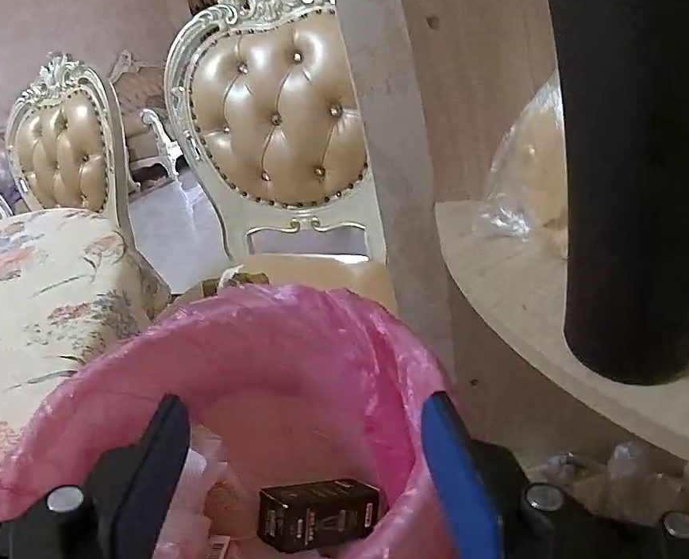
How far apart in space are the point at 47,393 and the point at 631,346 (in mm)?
347

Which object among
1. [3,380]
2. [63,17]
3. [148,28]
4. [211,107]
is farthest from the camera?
[148,28]

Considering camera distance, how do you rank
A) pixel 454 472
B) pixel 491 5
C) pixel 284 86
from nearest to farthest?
pixel 454 472 → pixel 491 5 → pixel 284 86

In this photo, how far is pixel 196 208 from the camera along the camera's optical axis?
3484 mm

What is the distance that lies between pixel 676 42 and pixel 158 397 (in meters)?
0.336

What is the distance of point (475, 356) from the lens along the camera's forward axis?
43.1 cm

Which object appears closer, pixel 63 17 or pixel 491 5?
pixel 491 5

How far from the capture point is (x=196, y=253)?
273.7cm

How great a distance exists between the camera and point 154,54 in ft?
15.731

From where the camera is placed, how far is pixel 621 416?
0.548ft

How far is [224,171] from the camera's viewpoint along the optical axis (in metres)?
1.018

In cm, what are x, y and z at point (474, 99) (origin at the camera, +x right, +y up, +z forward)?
(9.2, 12.5, 31.8)

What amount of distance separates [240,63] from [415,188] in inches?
27.45

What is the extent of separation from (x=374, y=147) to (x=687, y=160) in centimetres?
27.9

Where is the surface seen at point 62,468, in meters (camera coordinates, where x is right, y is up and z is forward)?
(-0.159, -0.109, 0.230)

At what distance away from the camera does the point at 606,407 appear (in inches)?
6.82

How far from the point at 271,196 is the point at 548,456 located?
0.761 m

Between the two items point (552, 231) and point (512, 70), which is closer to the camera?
point (552, 231)

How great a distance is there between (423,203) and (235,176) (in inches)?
28.23

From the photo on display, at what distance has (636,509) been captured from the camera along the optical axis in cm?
36.9

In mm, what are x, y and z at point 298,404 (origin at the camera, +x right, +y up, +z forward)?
(-32, -89, 340)

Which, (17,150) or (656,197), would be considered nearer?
(656,197)

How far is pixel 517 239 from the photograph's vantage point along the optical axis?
0.290 m
